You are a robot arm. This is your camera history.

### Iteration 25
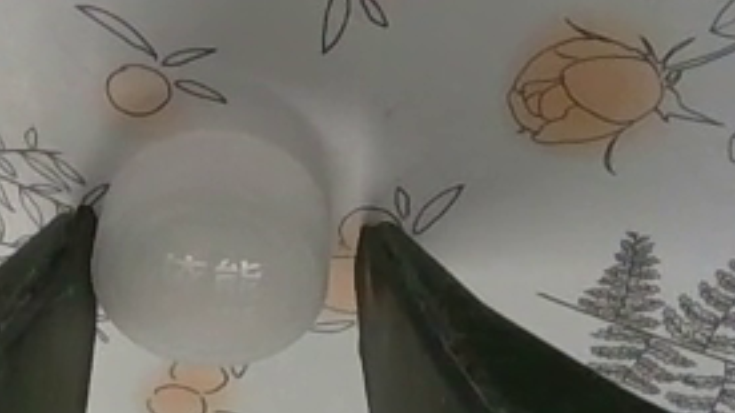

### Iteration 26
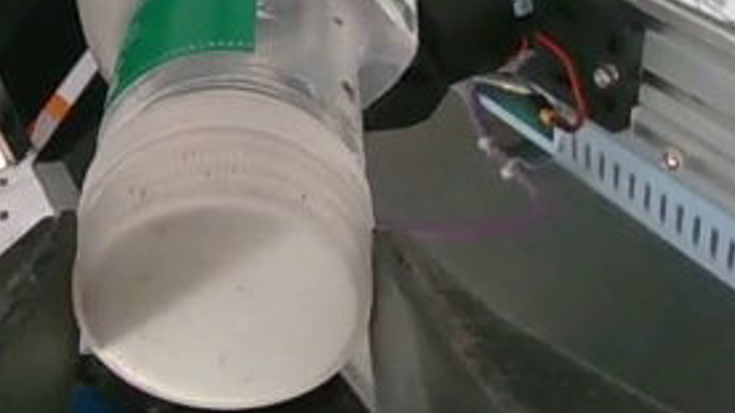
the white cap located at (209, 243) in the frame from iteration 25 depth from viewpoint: 0.135 m.
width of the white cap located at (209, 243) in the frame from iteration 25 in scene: 0.031 m.
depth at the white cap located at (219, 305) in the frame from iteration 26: 0.133 m.
